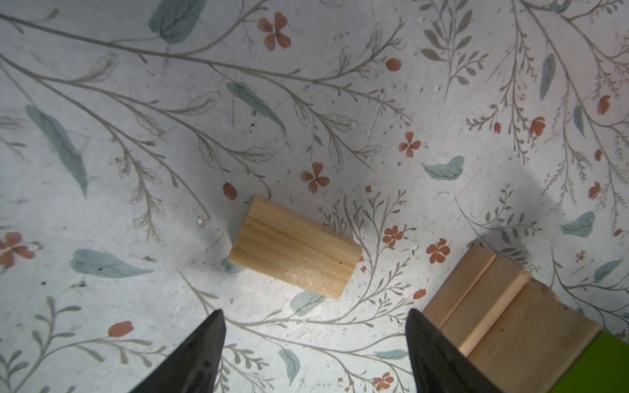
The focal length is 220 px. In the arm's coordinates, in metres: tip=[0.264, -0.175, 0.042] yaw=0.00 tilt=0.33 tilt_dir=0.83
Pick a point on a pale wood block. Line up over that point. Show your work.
Pale wood block: pixel (285, 246)
Spot straight below the gripper: (304, 295)
Error right in the picture ≈ -0.009 m
Error up in the picture ≈ 0.026 m
Picture right, in the arm's axes = (cos(yaw), sin(yaw)) = (cos(0.00), sin(0.00)) = (1.000, 0.000)
Picture up, in the arm's axes = (-sin(yaw), cos(yaw)) = (0.000, 1.000)
Move = error right × picture right + error up × picture up = -0.009 × (1.000, 0.000) + 0.026 × (0.000, 1.000) = (-0.009, 0.026) m
Goal = tip + move = (0.264, -0.175) + (-0.009, 0.026) = (0.255, -0.149) m
Length of the move = √((-0.009)² + 0.026²) = 0.028 m
Lined up already (within 0.02 m)? 0.028 ≥ 0.02, so no
